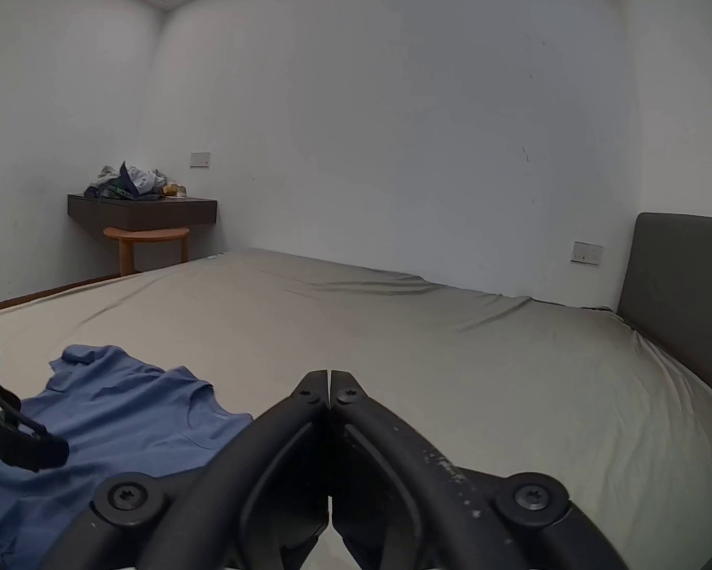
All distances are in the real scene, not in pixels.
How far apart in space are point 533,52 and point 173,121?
2.231 meters

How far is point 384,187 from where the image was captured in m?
1.305

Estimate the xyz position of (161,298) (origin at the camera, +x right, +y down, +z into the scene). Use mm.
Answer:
(-584, 58, 758)

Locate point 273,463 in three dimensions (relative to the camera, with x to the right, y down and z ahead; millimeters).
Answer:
(-19, 45, 63)

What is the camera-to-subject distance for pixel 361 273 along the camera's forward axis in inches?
52.21

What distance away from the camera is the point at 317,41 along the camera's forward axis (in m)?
1.174

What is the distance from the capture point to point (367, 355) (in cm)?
67.3

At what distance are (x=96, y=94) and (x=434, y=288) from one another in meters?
2.490

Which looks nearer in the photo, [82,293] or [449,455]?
[449,455]

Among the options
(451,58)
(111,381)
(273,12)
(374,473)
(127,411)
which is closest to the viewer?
(374,473)

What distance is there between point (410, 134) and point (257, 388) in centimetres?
120.7

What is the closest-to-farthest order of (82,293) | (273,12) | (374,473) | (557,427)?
(374,473), (557,427), (82,293), (273,12)

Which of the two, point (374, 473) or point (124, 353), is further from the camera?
point (124, 353)

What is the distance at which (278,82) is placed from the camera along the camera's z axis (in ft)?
4.228

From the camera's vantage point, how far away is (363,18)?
1080mm

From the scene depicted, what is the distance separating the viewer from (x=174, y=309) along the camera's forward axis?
0.716 m

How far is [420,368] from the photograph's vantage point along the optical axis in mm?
639

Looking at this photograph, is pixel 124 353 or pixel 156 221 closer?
pixel 124 353

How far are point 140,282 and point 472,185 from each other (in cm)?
139.4

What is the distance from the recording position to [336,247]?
1445 millimetres

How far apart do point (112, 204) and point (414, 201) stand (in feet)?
4.866

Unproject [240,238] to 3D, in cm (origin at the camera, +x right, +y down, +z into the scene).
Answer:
(-66.9, -26.1, 158.7)

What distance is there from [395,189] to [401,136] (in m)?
0.253
